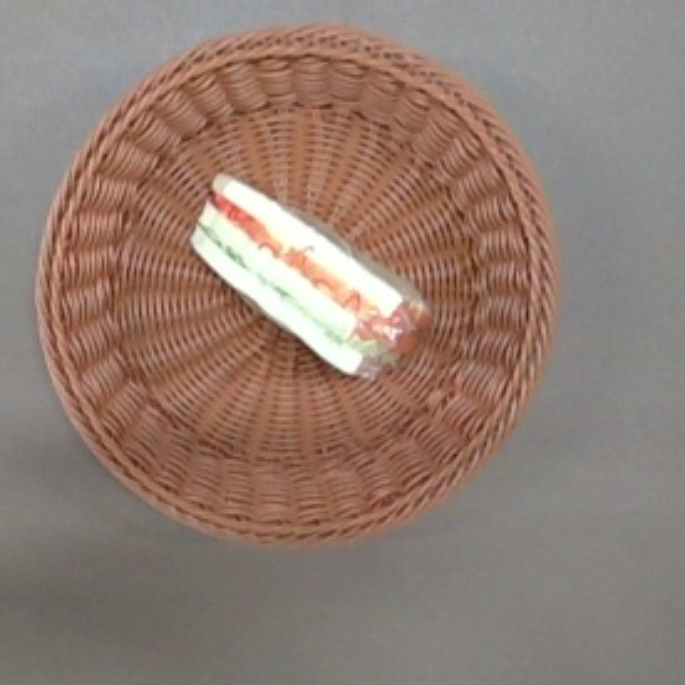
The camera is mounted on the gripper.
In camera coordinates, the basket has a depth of 0.60 metres.
